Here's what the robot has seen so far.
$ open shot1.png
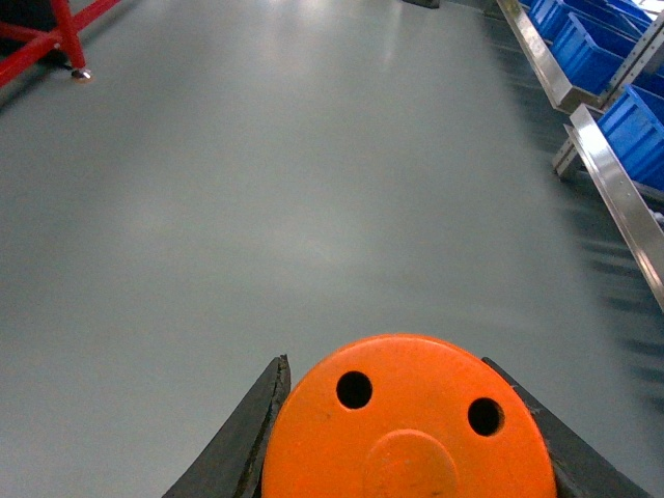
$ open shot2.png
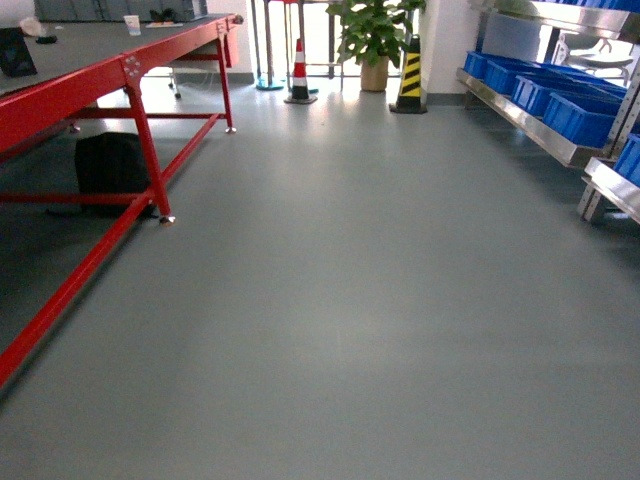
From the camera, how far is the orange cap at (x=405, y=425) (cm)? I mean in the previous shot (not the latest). 6 centimetres
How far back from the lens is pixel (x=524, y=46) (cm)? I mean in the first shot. 215 centimetres
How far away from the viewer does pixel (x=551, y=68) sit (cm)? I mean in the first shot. 188 centimetres
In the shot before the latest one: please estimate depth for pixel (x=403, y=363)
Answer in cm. 7 centimetres
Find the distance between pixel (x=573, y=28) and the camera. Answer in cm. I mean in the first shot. 185 centimetres
